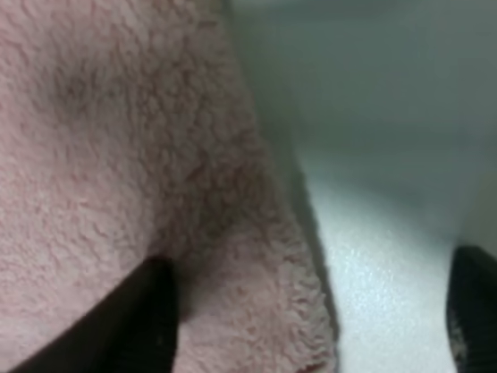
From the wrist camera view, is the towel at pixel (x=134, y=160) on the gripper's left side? Yep.
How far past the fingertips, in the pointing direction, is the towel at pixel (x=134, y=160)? Roughly 0.3 in.
